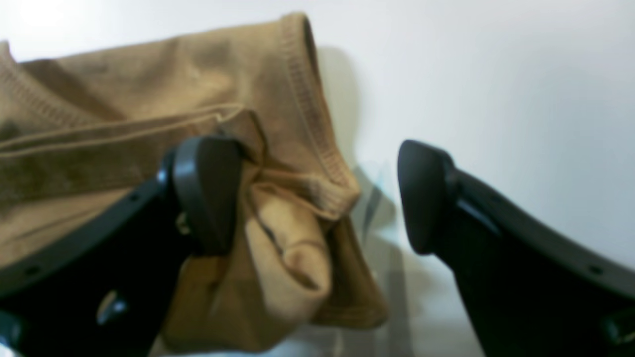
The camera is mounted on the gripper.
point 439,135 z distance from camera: 12 cm
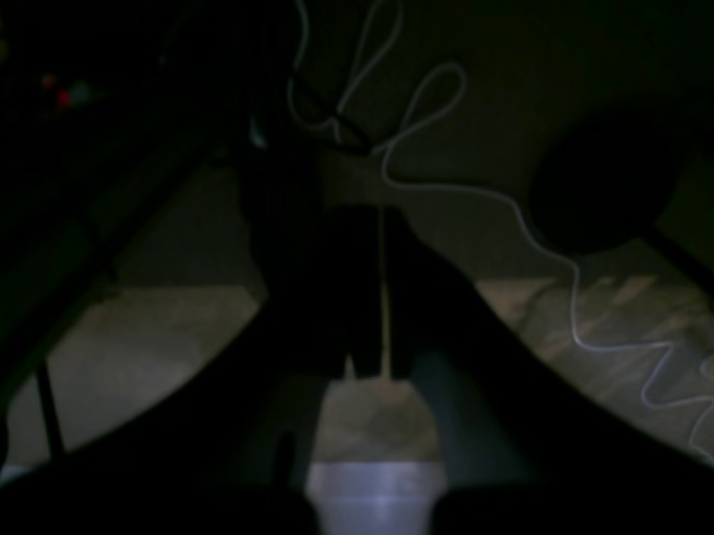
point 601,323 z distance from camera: 75 cm
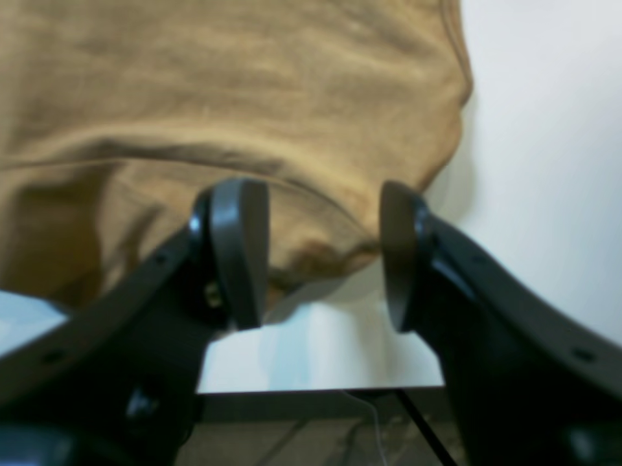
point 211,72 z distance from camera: 16 cm
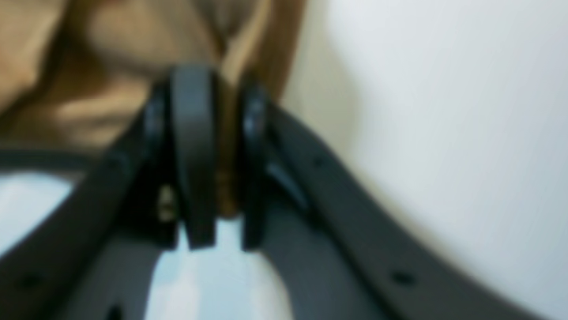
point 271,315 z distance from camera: 14 cm
